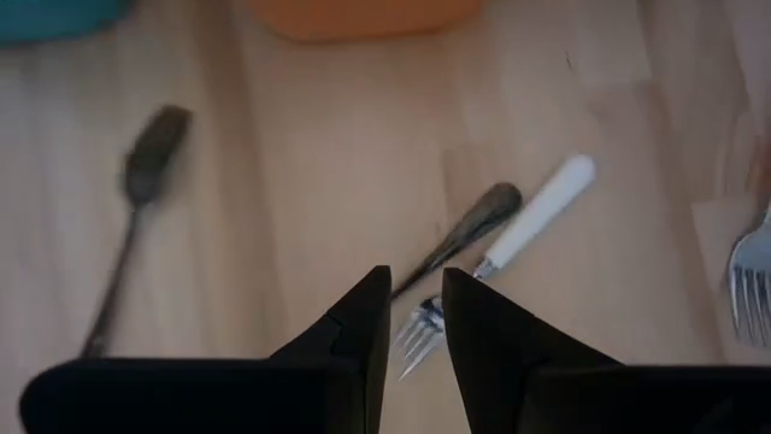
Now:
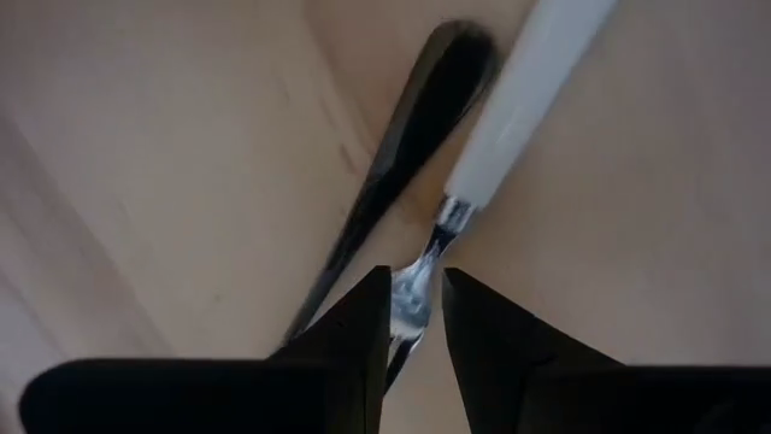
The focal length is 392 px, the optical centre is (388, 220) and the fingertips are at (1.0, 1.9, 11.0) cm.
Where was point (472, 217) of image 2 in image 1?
[492, 271]
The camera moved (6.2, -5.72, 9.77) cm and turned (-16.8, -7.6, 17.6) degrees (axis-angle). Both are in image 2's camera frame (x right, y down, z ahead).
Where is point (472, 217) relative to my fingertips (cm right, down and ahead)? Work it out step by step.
Same point in image 1: (492, 271)
Lens distortion: small
Without the rotation = (492, 271) rotated by (16.8, 7.6, -17.6) degrees = (545, 112)
Disparity in y = 112 - 217 = -105 px
Pixels from centre = 112 - 220 = -108 px
Depth = (focal length · move down - pixels from centre · move ahead) / disparity = (392 · (-5.72) - (-108) · 9.77) / (-105) = (-2242.24 - (-1055.16)) / (-105) = -1187.08 / (-105) = 11.3 cm
Right of the camera = (x - centre x) · depth / focal length = (472 - 388) · 11.3 / 392 = 2.4 cm
Down from the camera = (y - centre y) · depth / focal length = (217 - 220) · 11.3 / 392 = -0.1 cm
From the fingertips = (right, down, depth) - fingertips = (2.4, -0.1, 11.3) - (1.0, 1.9, 11.0) = (1.4, -2.0, 0.3) cm
Between the fingers? maybe
